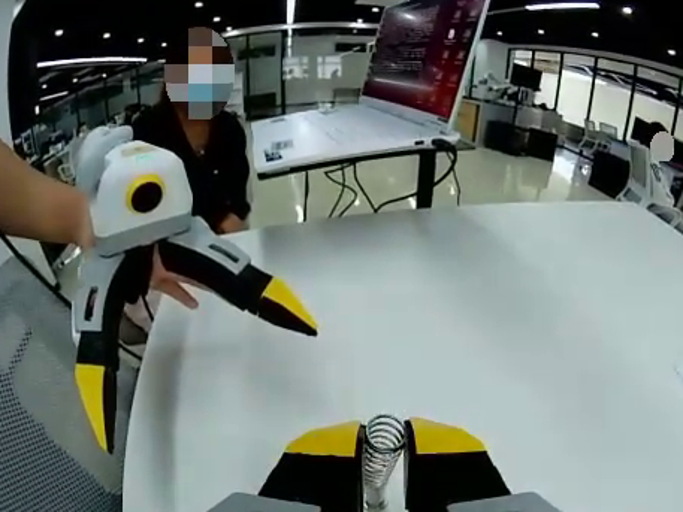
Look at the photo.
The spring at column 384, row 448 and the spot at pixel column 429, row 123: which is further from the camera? The spot at pixel column 429, row 123.
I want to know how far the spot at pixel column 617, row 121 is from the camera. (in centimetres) 339.3 cm.
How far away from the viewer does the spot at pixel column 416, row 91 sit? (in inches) 17.1 in.
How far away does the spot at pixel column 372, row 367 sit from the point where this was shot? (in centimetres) 26.4 cm.
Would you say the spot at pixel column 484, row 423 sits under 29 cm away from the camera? Yes.
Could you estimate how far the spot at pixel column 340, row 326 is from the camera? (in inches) 12.3 in.
